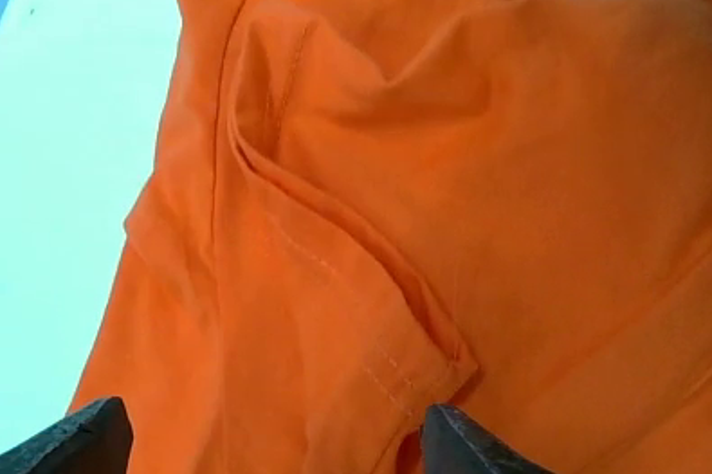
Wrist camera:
(1) What's the lateral misalignment of the orange cloth near (473, 170) relative to the jaws?
Solution: right by 5.4 cm
(2) Does the TCP fall short of the orange cloth near (473, 170) after 5 cm along its heading? Answer yes or no.
Solution: yes
